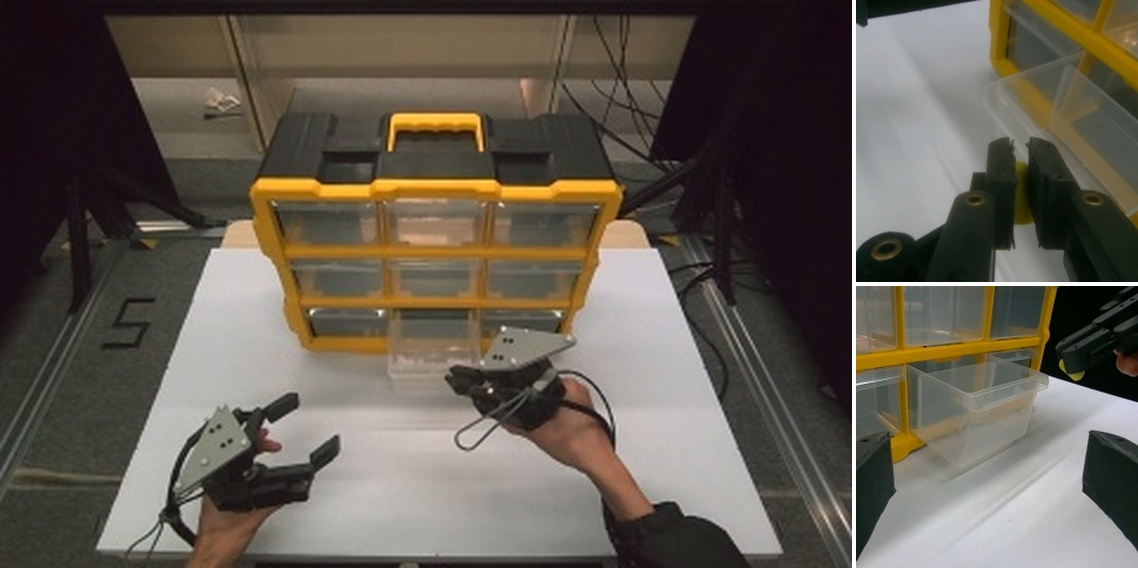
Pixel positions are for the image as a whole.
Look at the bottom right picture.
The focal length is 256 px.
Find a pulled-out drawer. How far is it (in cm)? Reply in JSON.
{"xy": [978, 411], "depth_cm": 21.1}
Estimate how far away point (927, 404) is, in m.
0.257
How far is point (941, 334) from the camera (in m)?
0.280
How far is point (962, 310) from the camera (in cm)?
28.7
